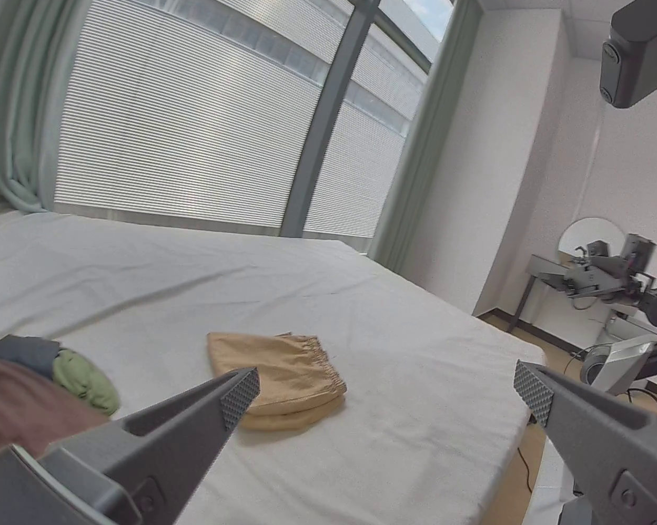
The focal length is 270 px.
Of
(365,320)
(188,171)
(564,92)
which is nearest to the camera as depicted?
(365,320)

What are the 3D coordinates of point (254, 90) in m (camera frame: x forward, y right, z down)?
(1.281, -0.427, -0.895)

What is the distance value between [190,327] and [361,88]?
1713 millimetres

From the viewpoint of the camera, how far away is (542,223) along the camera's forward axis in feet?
6.747

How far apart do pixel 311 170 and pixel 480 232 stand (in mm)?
1382

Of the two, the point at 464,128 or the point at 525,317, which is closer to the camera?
the point at 464,128

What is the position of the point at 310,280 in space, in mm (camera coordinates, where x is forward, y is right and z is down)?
(1144, -75, 74)

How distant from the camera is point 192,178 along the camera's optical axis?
4.260ft

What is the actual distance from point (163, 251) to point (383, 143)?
1632 millimetres

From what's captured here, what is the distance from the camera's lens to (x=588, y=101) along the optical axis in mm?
1585

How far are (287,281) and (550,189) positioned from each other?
252.8 cm

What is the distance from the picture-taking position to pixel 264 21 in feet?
3.656

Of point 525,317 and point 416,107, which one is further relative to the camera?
point 525,317

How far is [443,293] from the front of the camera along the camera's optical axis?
215.8cm

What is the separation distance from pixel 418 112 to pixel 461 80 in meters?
0.622

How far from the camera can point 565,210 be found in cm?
190.0

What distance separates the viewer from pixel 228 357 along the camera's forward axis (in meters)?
0.555

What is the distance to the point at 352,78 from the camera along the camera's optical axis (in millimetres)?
1530

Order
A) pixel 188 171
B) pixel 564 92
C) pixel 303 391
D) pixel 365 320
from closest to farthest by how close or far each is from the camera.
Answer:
pixel 303 391 → pixel 365 320 → pixel 188 171 → pixel 564 92

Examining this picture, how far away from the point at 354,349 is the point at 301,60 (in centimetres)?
155.1

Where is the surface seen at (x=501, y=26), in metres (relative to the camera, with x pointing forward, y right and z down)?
(1.567, 1.476, -2.132)

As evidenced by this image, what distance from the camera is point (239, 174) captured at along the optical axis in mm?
1450

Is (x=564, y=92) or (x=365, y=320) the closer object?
(x=365, y=320)
